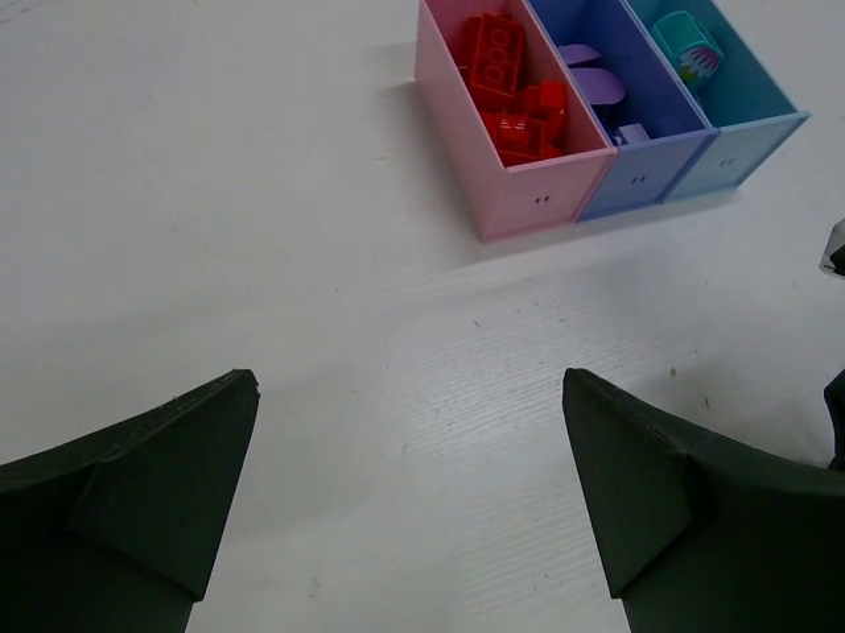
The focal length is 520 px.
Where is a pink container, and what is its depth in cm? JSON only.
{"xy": [526, 198], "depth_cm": 32.8}
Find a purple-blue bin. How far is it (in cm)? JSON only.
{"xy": [650, 168], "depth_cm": 34.0}
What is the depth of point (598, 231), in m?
0.378
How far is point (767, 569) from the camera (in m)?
0.061
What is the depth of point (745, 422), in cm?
32.5
